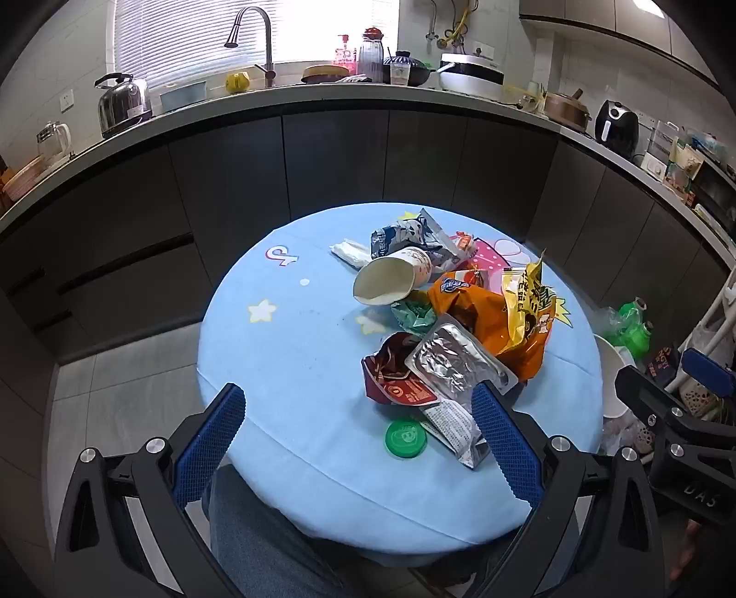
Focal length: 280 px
Q: What's the range from the camera to the orange snack bag near (488, 322)? Say it as you would aloud.
A: twenty-four centimetres
Q: In this picture, how far from the camera is the tipped paper cup near (391, 281)? Say it as you would aloud.
A: twenty-nine centimetres
Q: Estimate the camera's range to the green lid near (405, 439). Say it as you would aloud.
A: twenty-three centimetres
Q: Give the depth of the silver foil pouch near (456, 359) relative to the camera. Say it as you would aloud.
A: twenty-five centimetres
Q: What's the depth of pixel (370, 338) in this frame? Say it as you would aloud.
A: thirty-two centimetres
Q: the depth at pixel (434, 426)? Say it as you would aloud.
A: twenty-four centimetres
Q: Give me the range from the camera to pixel (466, 158). Say it as you would aloud.
A: ninety-six centimetres
Q: For this image, determine the depth of the red wrapper near (396, 377). Say it as you would aloud.
A: twenty-seven centimetres
